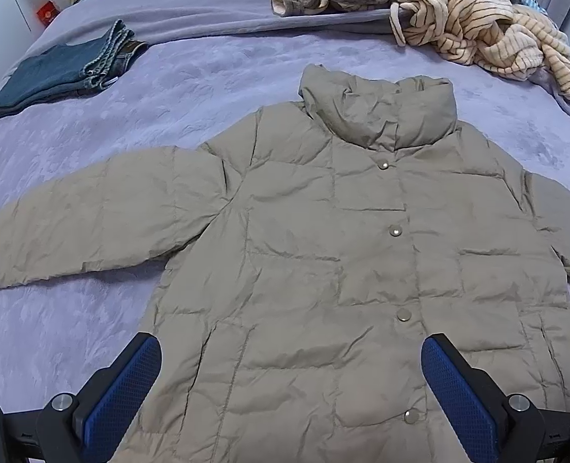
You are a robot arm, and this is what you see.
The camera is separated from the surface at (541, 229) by 13.3 inches.
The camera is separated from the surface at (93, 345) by 12.0 inches.
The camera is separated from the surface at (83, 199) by 14.5 inches.
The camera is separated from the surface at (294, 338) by 11.4 inches.
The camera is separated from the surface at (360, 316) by 11.8 inches.
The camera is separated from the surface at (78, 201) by 14.5 inches.
